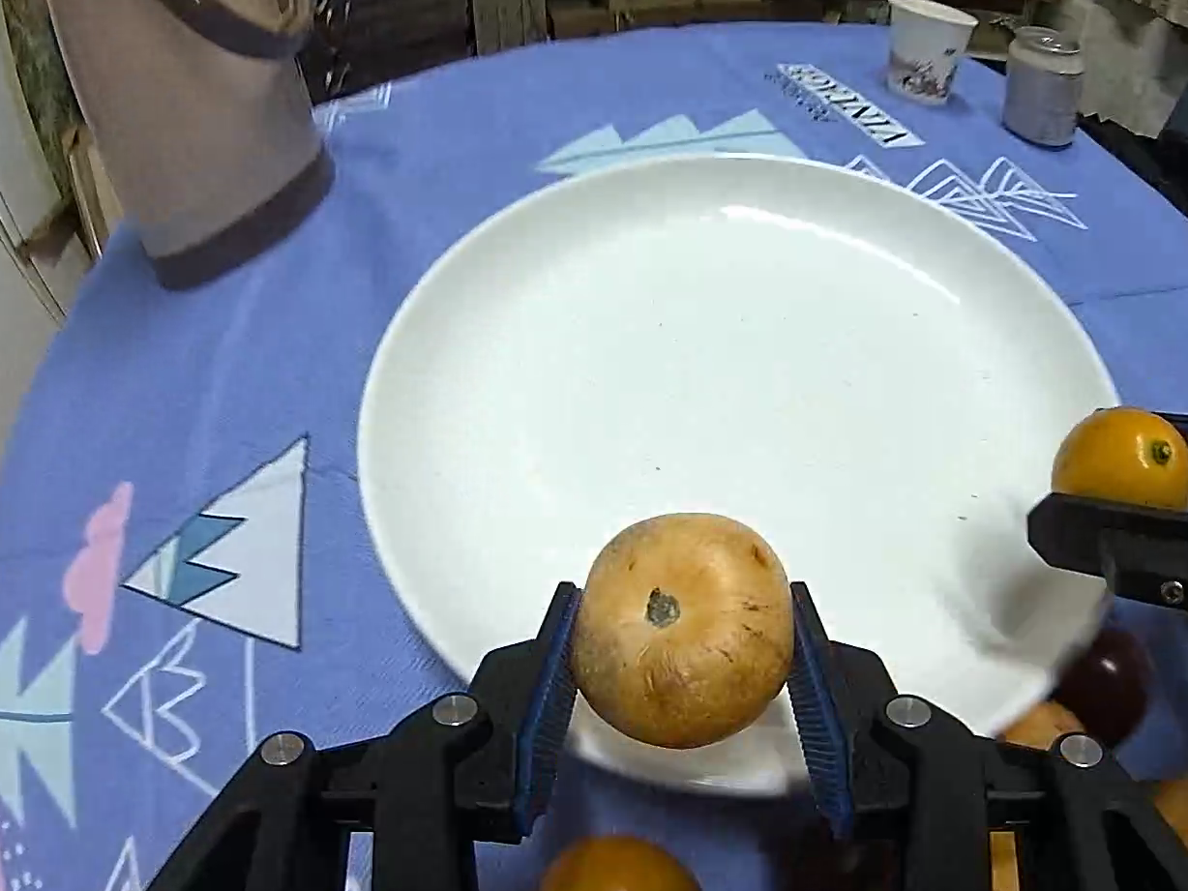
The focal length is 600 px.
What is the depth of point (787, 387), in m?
0.21
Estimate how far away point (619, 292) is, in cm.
23.7
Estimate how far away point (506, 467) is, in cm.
18.8
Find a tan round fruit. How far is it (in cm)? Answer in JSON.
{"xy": [683, 634], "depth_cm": 9.4}
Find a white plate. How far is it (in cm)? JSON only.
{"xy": [796, 350], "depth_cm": 22.2}
